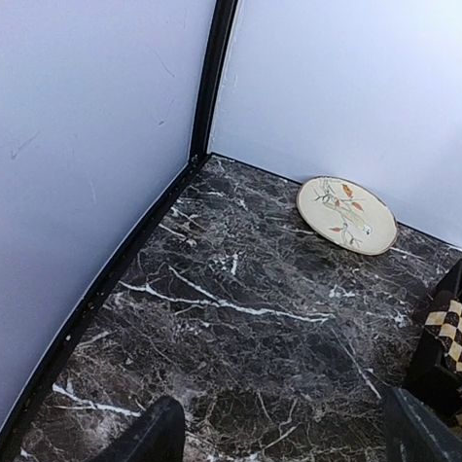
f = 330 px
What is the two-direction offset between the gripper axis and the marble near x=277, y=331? Left 2 mm; down 195 mm.
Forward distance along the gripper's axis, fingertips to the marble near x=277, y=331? Approximately 267 mm.
